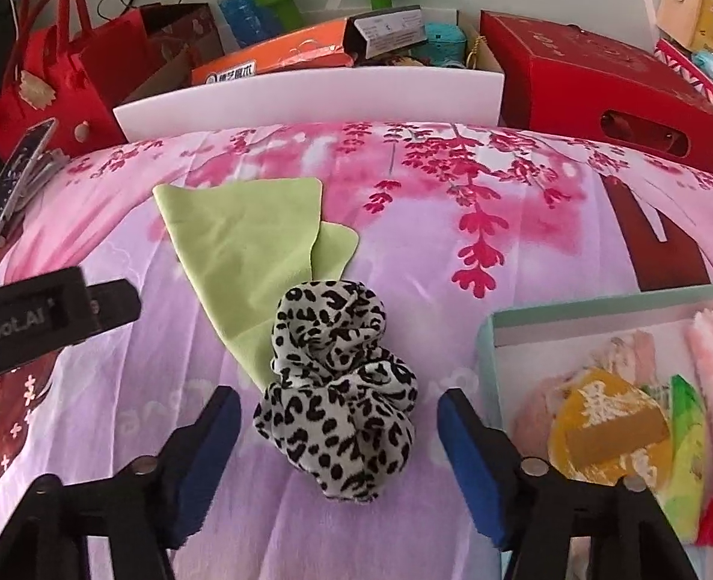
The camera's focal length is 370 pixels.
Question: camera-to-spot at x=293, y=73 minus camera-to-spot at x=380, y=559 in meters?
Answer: 0.17 m

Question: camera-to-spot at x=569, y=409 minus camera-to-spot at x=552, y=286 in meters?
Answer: -0.08 m

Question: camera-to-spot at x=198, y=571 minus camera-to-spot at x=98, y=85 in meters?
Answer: -0.18 m

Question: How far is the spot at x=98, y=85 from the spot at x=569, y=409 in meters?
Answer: 0.49 m

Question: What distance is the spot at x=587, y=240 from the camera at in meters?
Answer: 0.20 m

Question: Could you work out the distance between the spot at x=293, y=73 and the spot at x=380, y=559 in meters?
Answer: 0.35 m

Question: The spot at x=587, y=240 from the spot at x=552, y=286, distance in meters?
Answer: 0.05 m

